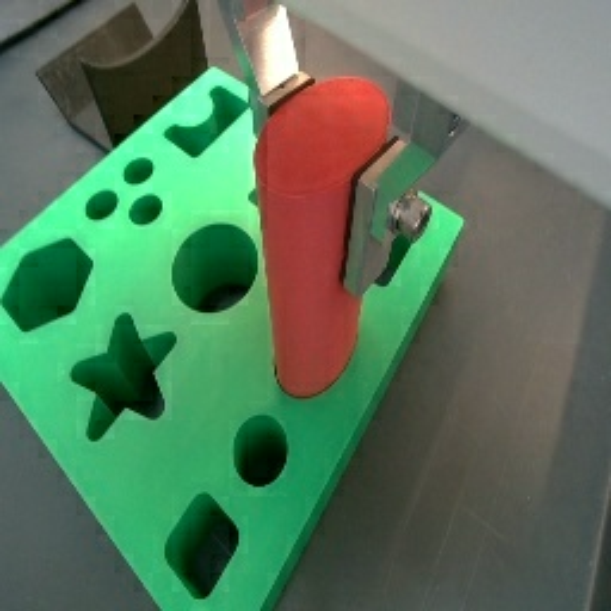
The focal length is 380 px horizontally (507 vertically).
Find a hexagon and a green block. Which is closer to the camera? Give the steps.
Hexagon: pixel (48, 285), depth ≈ 25.1 cm
Green block: pixel (208, 430), depth ≈ 18.3 cm
Comparison: 18.3 < 25.1
Closer: green block
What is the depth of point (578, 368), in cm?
24.8
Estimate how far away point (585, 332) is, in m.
0.259
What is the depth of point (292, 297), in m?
0.142
